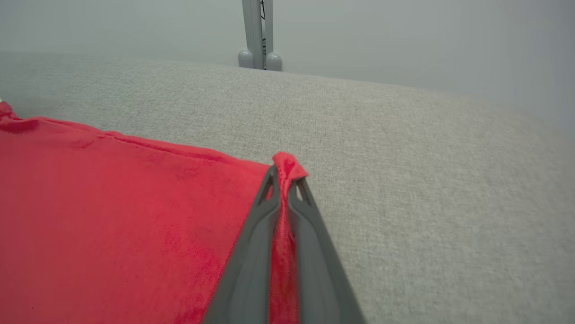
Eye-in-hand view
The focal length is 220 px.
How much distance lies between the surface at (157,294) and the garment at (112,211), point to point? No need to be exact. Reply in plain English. From the surface at (157,294) to the garment at (112,211) it is 0.06 metres.
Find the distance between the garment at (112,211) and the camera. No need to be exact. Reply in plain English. The garment at (112,211) sits 0.13 metres from the camera.
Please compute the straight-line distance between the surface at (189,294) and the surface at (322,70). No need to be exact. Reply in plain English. The surface at (189,294) and the surface at (322,70) sit about 0.52 metres from each other.
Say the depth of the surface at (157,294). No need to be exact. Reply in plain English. The distance between the lens and the surface at (157,294) is 0.11 metres.
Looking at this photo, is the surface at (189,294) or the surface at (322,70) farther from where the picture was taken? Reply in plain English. Out of the surface at (189,294) and the surface at (322,70), the one further from the camera is the surface at (322,70).
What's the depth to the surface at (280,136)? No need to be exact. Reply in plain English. The estimated depth of the surface at (280,136) from the camera is 0.18 metres.
